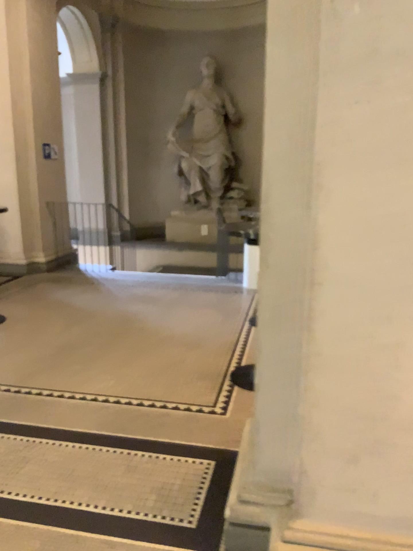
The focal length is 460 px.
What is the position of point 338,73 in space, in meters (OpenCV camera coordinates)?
(0.37, -0.56, 1.30)

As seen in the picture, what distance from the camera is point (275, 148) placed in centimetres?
155

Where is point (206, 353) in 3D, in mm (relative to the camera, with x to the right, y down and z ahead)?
(-7, 651, 3816)

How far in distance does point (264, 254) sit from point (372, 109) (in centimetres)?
58

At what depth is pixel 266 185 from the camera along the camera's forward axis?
1613 mm

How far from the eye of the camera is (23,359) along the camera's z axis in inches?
145

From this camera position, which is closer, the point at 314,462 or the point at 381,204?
the point at 381,204

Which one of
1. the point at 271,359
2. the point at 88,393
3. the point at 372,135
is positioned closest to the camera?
the point at 372,135

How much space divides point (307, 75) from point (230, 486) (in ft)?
5.39

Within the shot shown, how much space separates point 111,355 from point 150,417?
107 cm

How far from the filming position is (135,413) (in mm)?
2891

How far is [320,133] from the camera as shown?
4.44 ft

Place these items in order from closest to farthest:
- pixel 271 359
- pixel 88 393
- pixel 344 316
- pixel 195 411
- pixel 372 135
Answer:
pixel 372 135
pixel 344 316
pixel 271 359
pixel 195 411
pixel 88 393

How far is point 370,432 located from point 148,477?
1.23 metres

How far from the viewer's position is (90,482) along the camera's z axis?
2.25m

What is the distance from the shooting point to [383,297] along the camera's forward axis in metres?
1.42

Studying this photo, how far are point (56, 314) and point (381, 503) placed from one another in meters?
3.90

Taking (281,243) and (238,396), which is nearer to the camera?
(281,243)

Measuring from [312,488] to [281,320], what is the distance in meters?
0.58

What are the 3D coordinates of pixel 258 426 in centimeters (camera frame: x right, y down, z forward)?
(20, 59, 178)

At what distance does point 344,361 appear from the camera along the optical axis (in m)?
1.49

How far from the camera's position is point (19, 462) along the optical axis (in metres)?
2.42

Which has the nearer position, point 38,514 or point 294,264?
point 294,264
